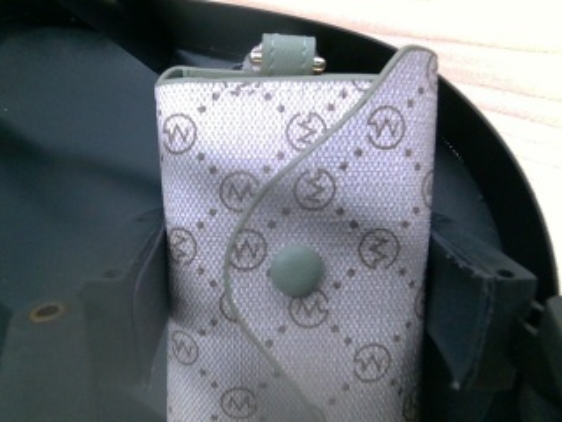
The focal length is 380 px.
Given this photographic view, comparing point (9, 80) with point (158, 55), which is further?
point (9, 80)

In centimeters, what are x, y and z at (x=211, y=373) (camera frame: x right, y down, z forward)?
(-1.5, 3.5, 8.2)

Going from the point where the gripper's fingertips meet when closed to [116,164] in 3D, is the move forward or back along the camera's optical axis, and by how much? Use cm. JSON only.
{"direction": "forward", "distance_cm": 3.7}

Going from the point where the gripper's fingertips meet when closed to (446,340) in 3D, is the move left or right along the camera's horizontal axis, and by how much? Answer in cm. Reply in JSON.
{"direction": "right", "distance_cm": 3.3}

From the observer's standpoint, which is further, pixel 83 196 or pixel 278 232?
pixel 83 196

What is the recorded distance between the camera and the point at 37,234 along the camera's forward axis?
157 mm

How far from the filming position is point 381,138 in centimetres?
7.4

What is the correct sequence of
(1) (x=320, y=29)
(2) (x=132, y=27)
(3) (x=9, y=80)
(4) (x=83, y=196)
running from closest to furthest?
(1) (x=320, y=29), (2) (x=132, y=27), (4) (x=83, y=196), (3) (x=9, y=80)

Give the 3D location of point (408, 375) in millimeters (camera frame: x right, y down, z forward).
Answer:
(28, 36, 85)

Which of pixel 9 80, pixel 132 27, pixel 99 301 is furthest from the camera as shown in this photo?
pixel 9 80

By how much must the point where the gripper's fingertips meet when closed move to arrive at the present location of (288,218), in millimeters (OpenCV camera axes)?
(1, -5, -36)

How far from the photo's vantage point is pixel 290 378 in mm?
81

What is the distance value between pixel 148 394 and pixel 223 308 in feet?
0.202

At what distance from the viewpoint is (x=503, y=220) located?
3.75 inches

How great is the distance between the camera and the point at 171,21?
0.134 metres

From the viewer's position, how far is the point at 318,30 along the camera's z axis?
0.302 feet

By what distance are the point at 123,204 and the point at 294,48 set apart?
0.097m

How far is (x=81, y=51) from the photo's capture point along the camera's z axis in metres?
0.164

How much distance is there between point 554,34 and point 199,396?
0.138 metres

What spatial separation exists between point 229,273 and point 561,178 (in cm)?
9.6

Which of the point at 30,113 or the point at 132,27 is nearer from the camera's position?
the point at 132,27

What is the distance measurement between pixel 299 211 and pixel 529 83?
8.7cm

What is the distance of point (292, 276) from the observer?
0.078 m

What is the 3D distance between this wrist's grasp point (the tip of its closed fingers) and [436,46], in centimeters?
7.7

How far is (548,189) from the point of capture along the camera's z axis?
111 millimetres

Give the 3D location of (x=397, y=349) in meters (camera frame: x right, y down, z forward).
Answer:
(0.024, 0.029, 0.082)

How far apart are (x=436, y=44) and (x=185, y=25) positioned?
0.280ft
